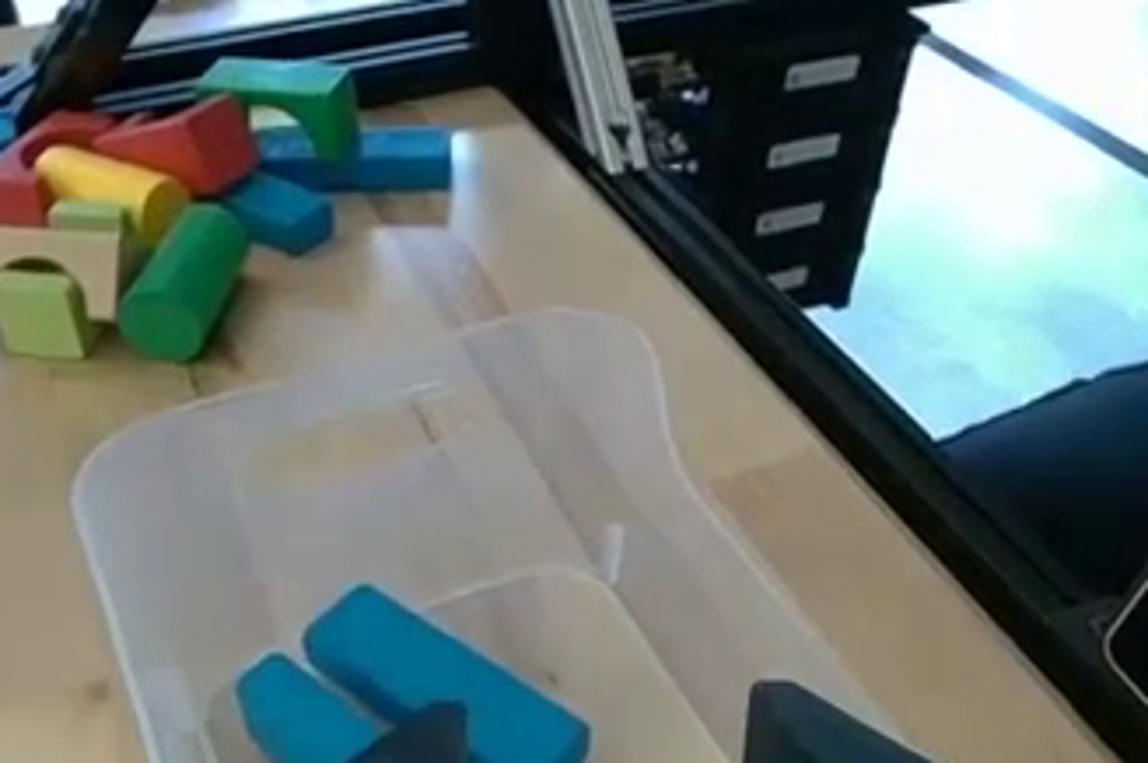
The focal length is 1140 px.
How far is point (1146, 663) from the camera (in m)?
0.27
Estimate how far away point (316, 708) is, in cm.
26.7
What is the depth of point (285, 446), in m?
0.37
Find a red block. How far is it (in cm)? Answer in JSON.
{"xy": [194, 141], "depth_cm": 44.3}
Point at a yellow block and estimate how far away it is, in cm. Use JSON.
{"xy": [92, 176], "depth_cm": 44.0}
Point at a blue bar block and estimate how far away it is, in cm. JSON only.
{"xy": [281, 208], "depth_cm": 45.1}
